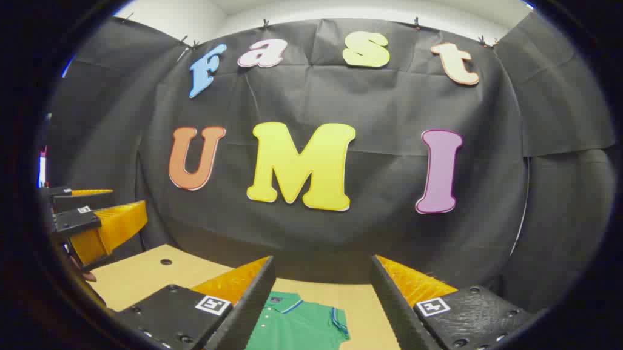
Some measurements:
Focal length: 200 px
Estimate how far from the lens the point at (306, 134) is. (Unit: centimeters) It's roughly 64 cm from the lens.
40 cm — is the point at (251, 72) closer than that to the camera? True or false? False.
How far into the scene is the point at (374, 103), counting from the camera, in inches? Its depth is about 24 in.
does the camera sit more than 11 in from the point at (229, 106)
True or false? True.
